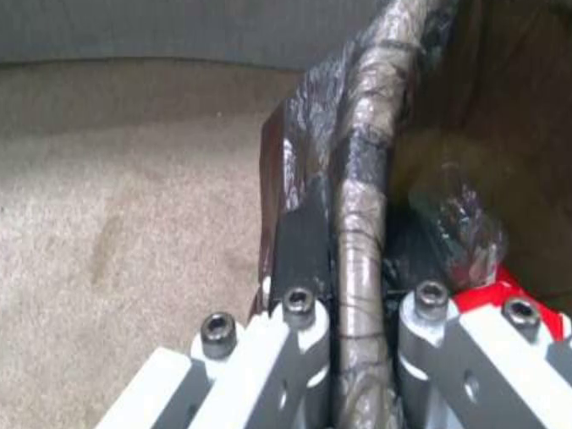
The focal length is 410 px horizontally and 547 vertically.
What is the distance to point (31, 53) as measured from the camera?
686 mm

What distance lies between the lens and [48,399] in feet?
1.487

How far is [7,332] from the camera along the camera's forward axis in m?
0.487

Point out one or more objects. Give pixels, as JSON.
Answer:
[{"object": "brown bag liner", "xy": [362, 159]}]

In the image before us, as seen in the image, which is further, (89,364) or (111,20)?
(111,20)

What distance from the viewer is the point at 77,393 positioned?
1.492ft

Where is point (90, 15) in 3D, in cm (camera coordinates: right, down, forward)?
(-30.8, -23.6, 64.5)

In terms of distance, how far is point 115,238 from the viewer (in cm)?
53.8

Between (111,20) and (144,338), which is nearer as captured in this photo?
(144,338)

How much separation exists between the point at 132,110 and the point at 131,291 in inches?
9.56

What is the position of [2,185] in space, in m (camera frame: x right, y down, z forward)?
(-0.394, -0.031, 0.582)

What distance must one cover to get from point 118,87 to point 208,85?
0.145 metres

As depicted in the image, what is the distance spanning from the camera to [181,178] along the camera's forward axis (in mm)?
582

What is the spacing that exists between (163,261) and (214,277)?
0.067 metres

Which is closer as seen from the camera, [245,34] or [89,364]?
[89,364]

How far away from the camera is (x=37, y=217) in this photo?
0.555 metres

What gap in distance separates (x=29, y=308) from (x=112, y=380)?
13.2 centimetres

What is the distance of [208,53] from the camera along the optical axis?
2.241 ft
